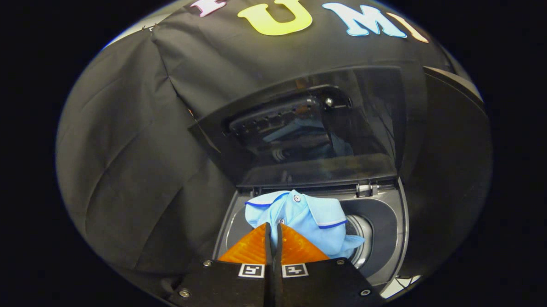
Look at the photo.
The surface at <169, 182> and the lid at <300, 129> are 59.3 centimetres apart.
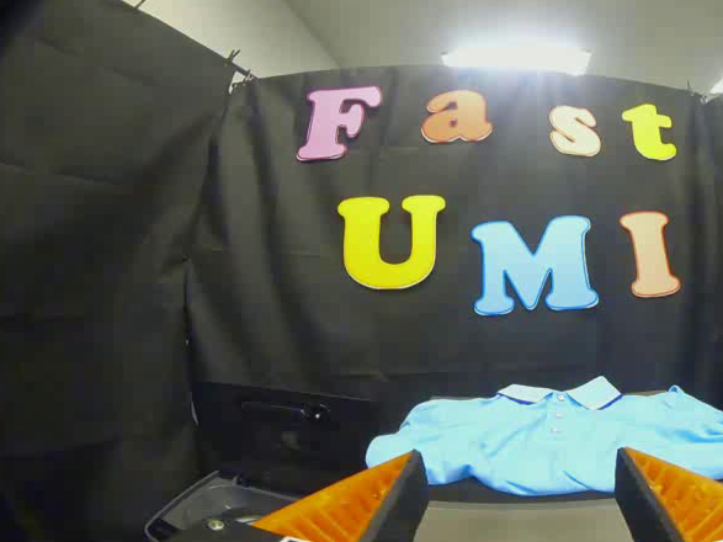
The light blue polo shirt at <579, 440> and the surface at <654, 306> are 84.7 centimetres apart.
